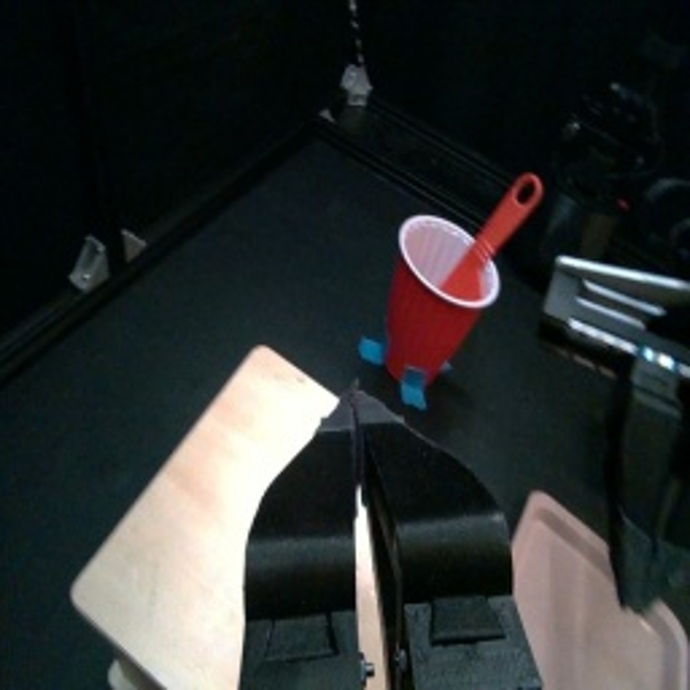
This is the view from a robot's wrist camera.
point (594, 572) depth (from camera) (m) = 0.361
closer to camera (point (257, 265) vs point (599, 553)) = point (599, 553)
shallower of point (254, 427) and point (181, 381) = point (254, 427)
